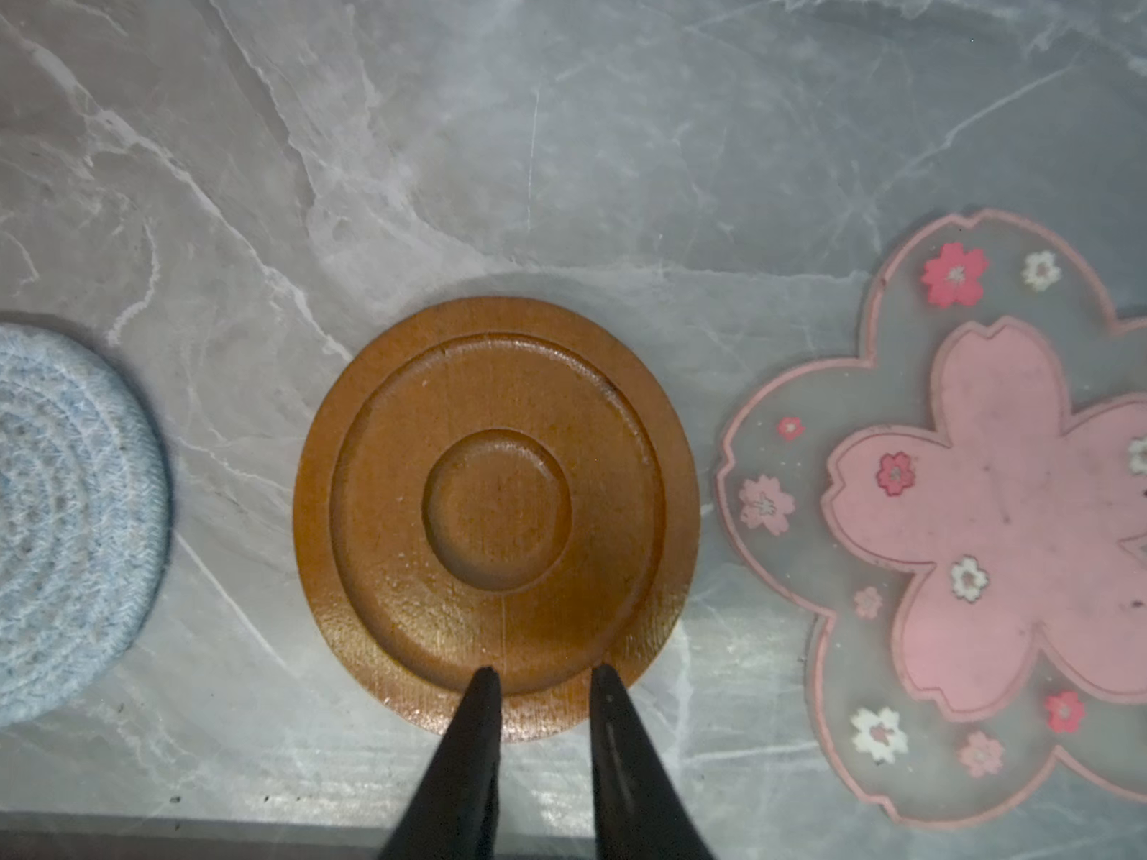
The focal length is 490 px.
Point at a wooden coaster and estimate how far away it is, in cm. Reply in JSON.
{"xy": [497, 512], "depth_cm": 13.7}
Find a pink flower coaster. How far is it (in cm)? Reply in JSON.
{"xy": [1004, 520], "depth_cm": 13.2}
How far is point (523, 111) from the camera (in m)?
0.146
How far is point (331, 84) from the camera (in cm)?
14.9
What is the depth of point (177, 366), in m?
0.146
